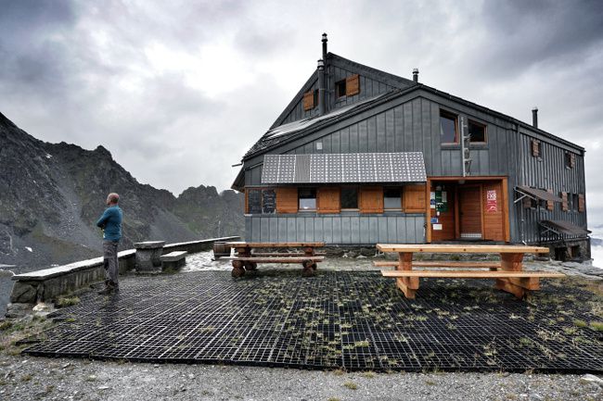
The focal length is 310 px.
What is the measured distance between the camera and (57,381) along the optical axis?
2846 millimetres

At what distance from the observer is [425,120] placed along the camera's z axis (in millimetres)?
11141

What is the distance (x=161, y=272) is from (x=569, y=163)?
17.9 meters

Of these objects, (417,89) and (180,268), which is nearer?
(180,268)

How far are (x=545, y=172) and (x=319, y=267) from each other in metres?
10.6

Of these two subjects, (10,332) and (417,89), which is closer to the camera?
(10,332)

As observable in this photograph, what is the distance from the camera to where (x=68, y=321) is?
4.40 m

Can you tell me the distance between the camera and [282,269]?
872cm

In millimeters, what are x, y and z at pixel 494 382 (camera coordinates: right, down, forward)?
(1683, 1590, 2736)

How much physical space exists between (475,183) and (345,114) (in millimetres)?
5652

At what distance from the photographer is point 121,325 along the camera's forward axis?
4223 millimetres

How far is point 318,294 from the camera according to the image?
566 cm

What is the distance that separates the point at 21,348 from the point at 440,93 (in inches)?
484

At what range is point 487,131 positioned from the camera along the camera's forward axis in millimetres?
11094

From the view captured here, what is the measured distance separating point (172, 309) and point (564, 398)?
15.7ft

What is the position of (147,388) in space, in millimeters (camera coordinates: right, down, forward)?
(-1324, 1614, 2695)

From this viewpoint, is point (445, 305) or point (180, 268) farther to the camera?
point (180, 268)

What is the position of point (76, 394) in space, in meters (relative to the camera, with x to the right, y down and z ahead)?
(-1.87, 1.62, 2.62)

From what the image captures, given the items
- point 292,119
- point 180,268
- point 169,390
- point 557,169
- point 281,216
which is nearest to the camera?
point 169,390

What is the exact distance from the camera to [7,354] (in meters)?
3.40

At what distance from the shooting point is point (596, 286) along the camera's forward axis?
20.9ft

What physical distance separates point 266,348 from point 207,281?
421 centimetres

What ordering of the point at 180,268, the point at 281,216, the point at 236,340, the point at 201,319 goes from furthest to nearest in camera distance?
the point at 281,216 > the point at 180,268 > the point at 201,319 > the point at 236,340
